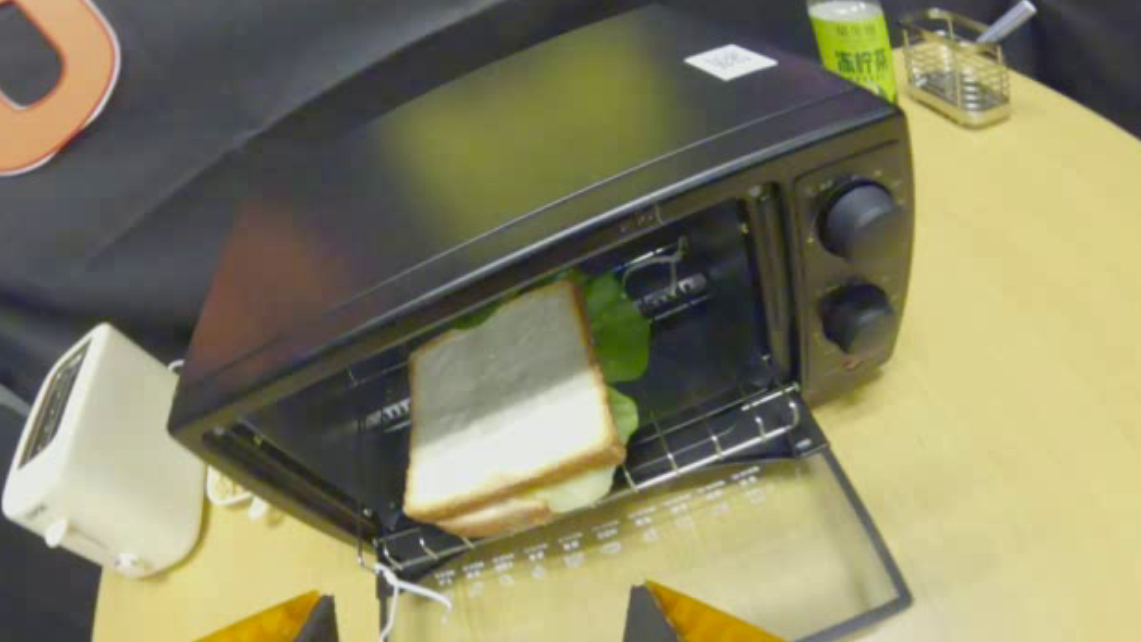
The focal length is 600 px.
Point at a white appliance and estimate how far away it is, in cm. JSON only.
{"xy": [100, 454], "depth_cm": 41.6}
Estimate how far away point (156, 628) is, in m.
0.422
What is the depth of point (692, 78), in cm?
22.9
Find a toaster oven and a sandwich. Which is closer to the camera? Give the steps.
Toaster oven: at (561, 248), depth ≈ 19.6 cm
Sandwich: at (509, 407), depth ≈ 28.0 cm
Comparison: 19.6 < 28.0
Answer: toaster oven
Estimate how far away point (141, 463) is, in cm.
45.9
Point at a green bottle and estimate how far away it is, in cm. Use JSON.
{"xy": [851, 28], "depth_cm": 30.1}
